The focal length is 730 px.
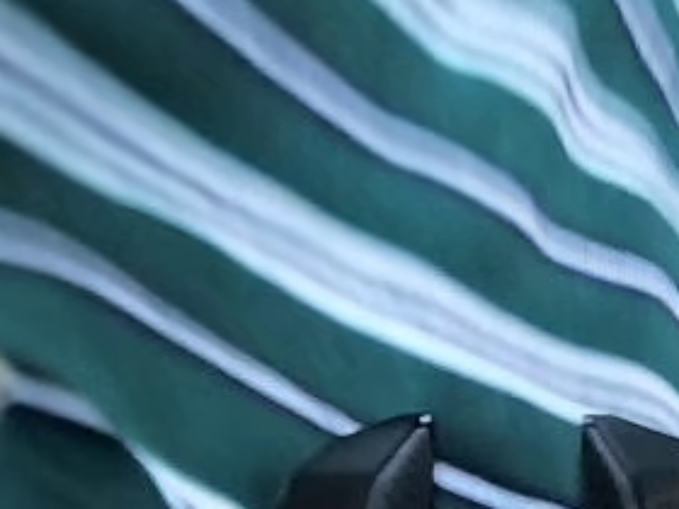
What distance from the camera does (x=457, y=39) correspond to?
0.118m

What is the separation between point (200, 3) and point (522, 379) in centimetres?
7.1

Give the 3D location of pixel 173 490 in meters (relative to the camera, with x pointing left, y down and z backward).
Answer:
(0.020, 0.030, -0.096)

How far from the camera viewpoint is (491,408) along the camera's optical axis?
9.9cm

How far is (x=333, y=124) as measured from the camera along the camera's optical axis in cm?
11.2

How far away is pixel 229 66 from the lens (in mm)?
116

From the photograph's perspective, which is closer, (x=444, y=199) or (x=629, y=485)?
(x=629, y=485)

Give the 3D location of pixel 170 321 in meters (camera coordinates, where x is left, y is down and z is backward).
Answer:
(0.021, 0.009, -0.101)

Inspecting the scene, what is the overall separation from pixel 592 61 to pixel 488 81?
22mm

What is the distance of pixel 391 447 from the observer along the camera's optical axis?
3.20 inches

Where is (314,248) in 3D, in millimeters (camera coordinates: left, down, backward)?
(3, -1, -105)

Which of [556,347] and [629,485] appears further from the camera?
[556,347]

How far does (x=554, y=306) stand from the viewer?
107 millimetres

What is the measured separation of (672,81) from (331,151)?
6.7 centimetres

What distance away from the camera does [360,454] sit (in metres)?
0.080

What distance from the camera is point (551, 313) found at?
4.20 inches

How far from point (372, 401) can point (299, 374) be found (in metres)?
0.010

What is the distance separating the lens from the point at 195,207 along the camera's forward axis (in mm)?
107

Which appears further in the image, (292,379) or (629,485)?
(292,379)

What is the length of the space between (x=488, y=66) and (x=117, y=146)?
0.054m

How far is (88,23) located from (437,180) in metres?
0.051
